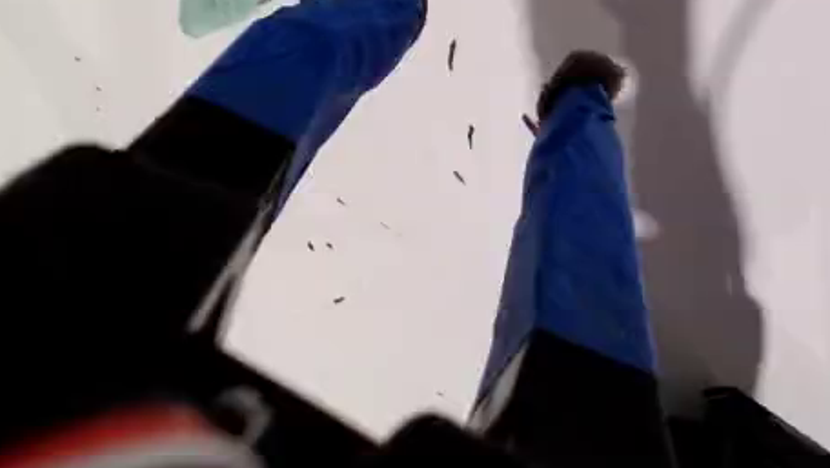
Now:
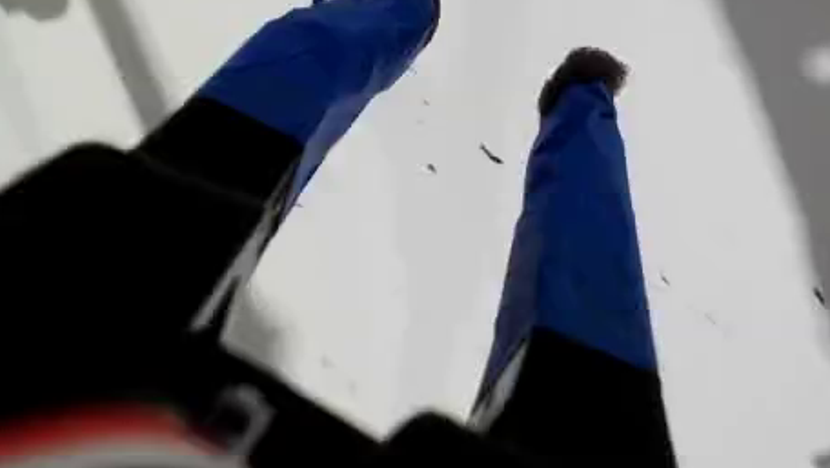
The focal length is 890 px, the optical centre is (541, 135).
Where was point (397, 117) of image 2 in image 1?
[54, 93]
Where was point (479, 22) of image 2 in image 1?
out of view
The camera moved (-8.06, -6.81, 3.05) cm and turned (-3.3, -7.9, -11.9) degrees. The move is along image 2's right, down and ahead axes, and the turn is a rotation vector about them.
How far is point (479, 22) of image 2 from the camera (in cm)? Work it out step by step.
Match in image 1: out of view, so can't triangulate
Depth by eye ≈ 33.3 cm
